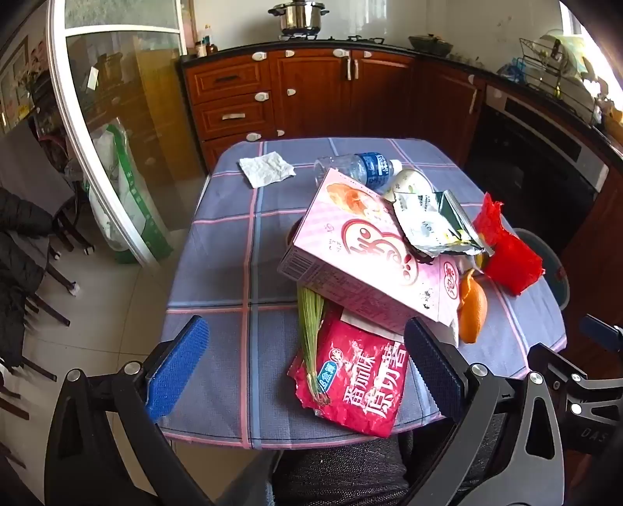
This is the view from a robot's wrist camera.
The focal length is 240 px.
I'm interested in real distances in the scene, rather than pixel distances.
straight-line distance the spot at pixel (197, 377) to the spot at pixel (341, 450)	18.3 cm
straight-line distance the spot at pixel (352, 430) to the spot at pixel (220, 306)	19.7 cm
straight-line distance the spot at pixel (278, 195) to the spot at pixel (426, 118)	113.2 cm
